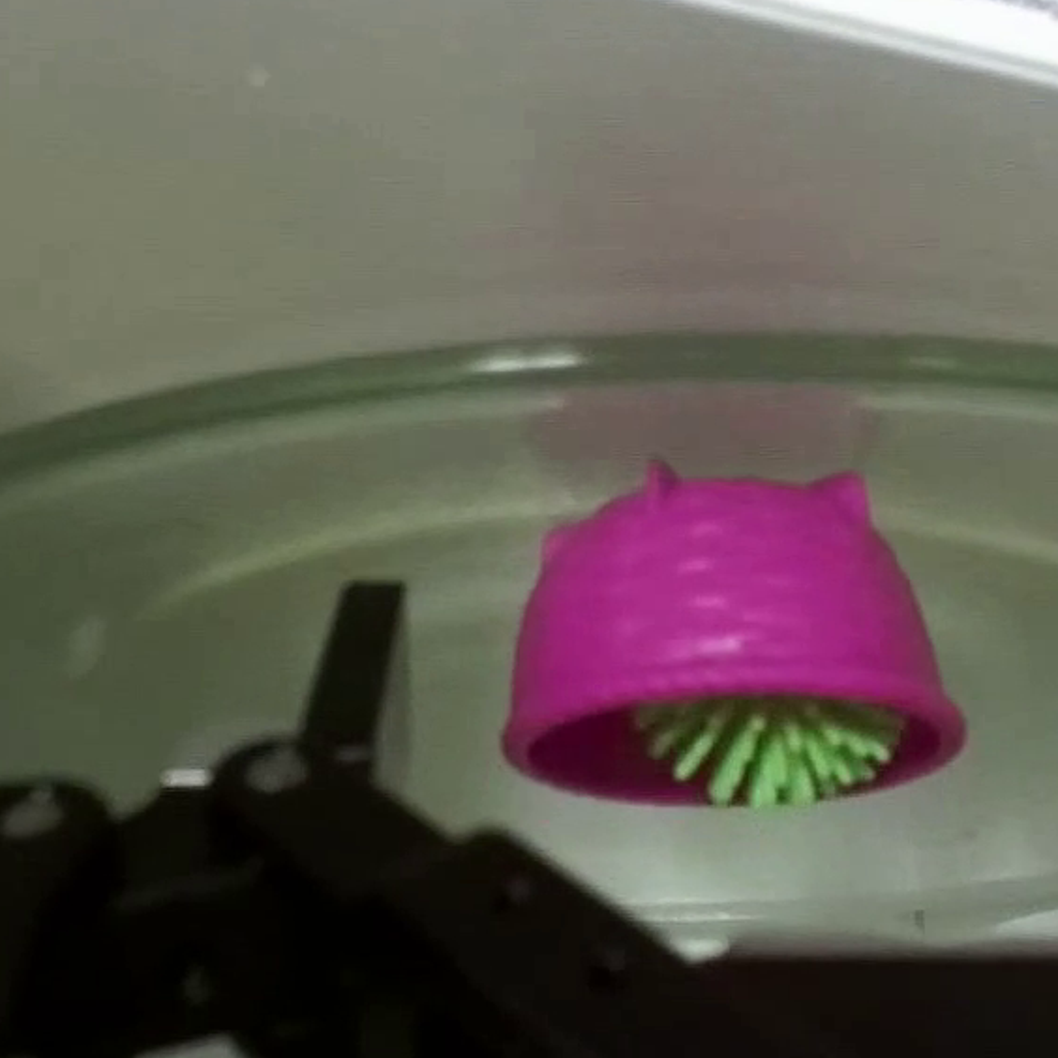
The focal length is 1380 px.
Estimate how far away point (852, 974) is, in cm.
9.3
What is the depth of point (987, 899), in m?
0.443
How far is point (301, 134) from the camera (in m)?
0.157
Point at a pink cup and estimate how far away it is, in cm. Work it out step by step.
Location: (728, 597)
Edges: (521, 625), (933, 649)
Size in the image = √((933 − 521)² + (649 − 625)²) = 413 px
Actual size ≈ 5.4 cm
Distance = focal length × actual size / size in the image = 1380 × 5.4 / 413 = 18.0 cm
